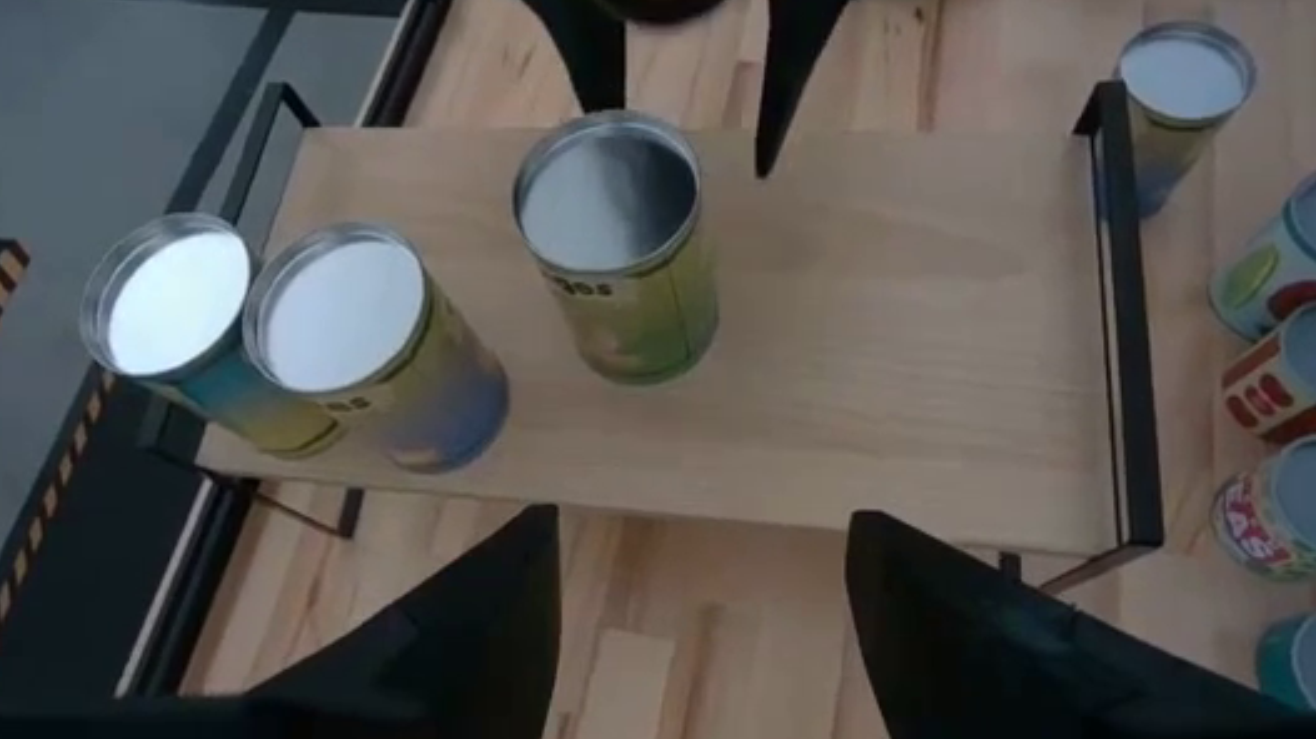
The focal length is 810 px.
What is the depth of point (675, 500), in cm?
33.9
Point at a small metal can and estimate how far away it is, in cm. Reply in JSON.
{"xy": [360, 340], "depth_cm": 27.7}
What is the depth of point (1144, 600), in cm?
43.5
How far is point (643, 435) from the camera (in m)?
0.351
